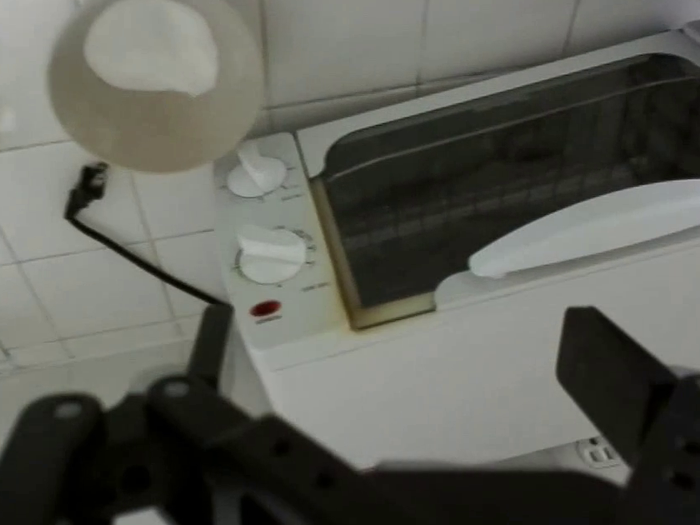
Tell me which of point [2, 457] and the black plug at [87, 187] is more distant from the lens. the black plug at [87, 187]
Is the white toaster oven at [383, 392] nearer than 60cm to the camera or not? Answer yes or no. yes
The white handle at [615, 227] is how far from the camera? about 31.6cm
